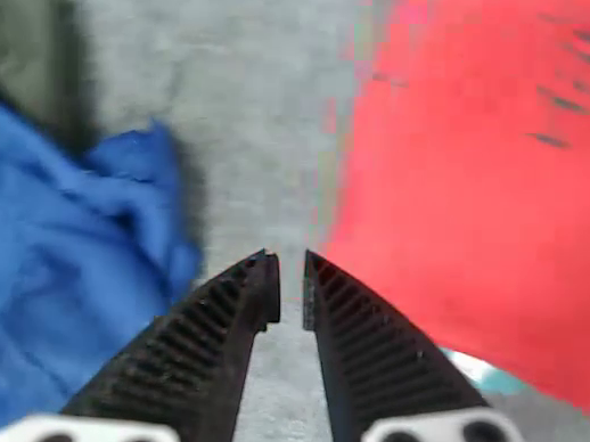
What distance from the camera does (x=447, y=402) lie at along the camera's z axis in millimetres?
86

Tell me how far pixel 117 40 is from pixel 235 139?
6.0 cm

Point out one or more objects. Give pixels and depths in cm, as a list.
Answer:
- red shirt (522, 185): 17.7 cm
- blue shirt (44, 275): 22.4 cm

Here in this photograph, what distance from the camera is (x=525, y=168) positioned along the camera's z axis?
0.177 meters

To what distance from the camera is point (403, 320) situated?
0.108 m

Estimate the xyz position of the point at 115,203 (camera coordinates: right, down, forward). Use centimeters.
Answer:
(-7.4, -0.7, 21.7)

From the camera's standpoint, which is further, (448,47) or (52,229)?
(52,229)

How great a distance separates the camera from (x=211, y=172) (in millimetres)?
225

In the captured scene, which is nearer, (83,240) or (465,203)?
(465,203)

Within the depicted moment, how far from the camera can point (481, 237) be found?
18.2 centimetres

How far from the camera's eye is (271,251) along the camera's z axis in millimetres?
237

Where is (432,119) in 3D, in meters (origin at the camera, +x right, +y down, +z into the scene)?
(0.048, -0.036, 0.179)

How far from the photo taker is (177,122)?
218 millimetres

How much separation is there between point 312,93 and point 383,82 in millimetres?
37

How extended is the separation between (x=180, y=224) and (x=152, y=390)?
146 millimetres

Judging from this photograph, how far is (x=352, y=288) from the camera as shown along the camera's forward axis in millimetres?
120

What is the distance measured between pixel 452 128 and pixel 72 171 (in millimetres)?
153

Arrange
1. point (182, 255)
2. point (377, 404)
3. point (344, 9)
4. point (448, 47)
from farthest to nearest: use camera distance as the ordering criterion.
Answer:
point (182, 255) → point (344, 9) → point (448, 47) → point (377, 404)
